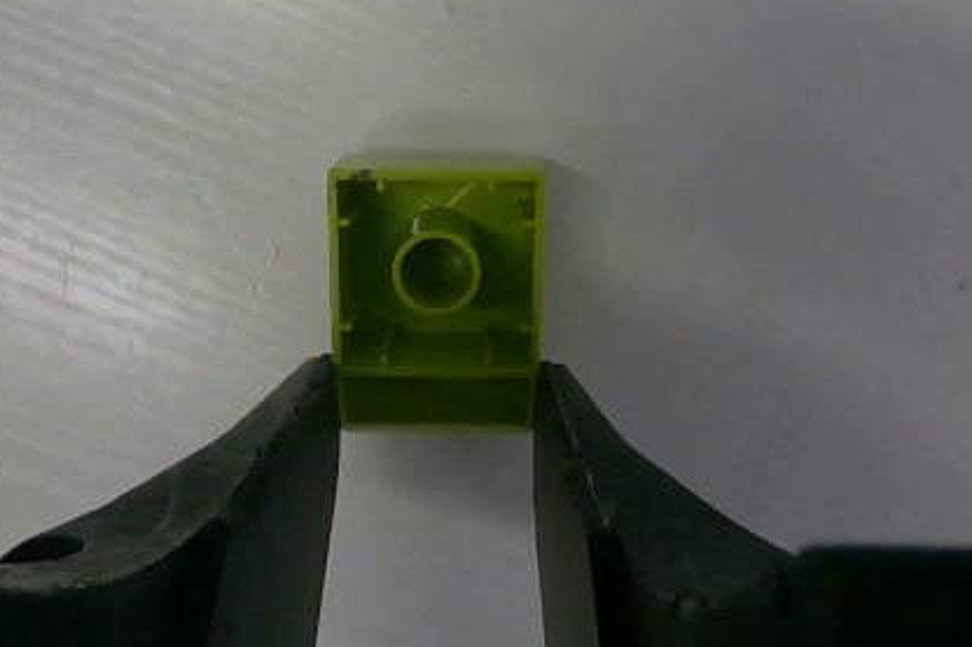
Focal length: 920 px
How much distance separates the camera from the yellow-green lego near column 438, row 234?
13.5cm

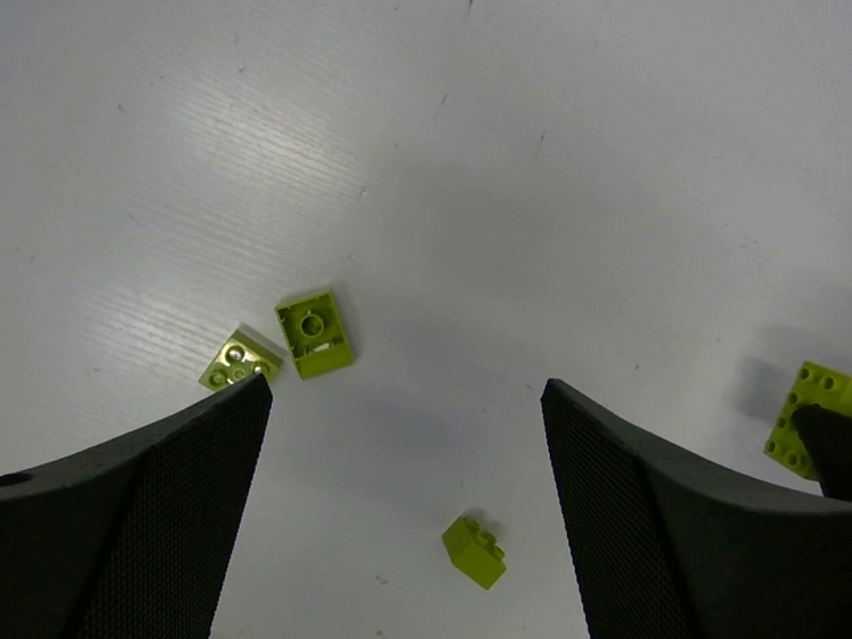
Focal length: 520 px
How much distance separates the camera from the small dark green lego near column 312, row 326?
29.4cm

